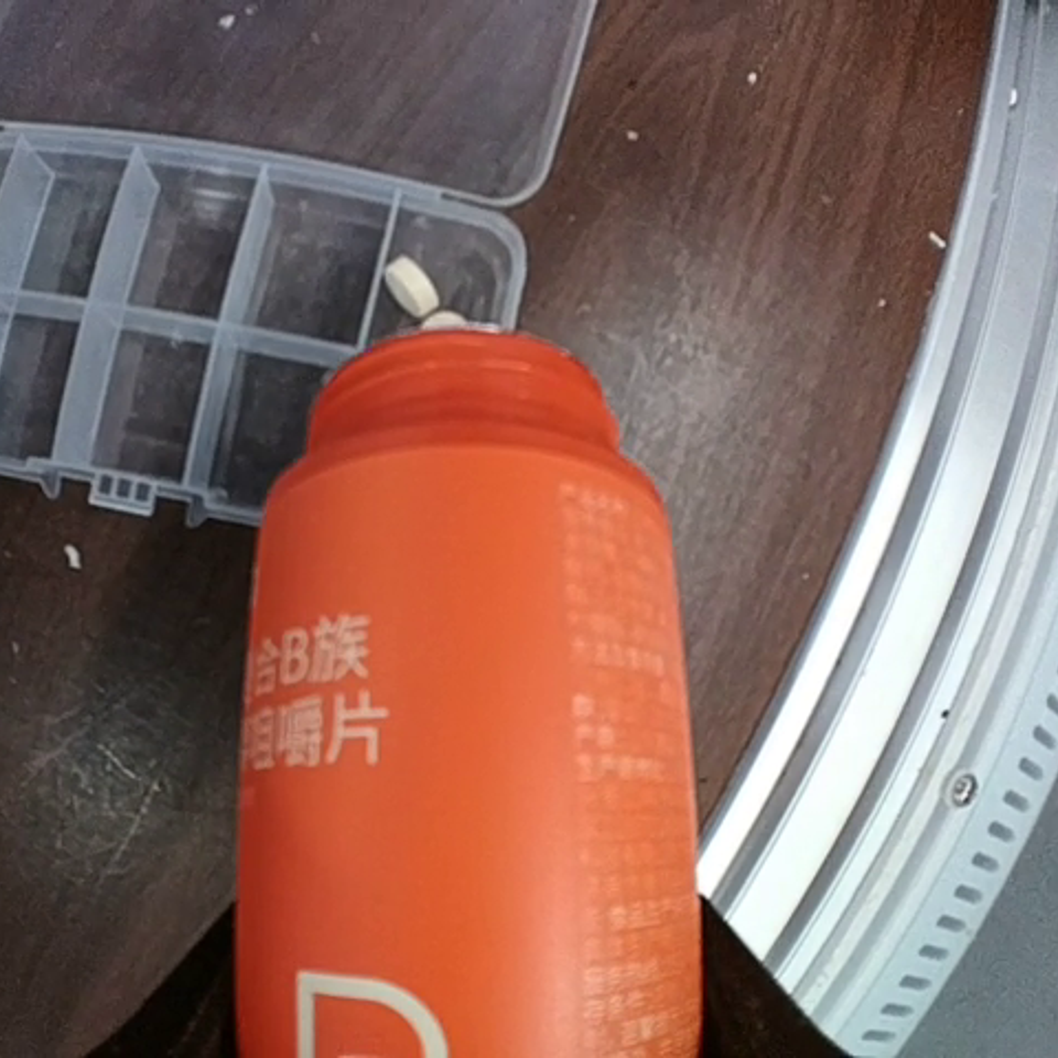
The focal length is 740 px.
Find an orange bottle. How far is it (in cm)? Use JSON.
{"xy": [470, 869], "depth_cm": 5.7}
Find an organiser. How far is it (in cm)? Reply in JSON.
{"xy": [117, 309], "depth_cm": 12.8}
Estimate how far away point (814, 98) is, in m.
0.155
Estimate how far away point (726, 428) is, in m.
0.157
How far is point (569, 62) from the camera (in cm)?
14.4
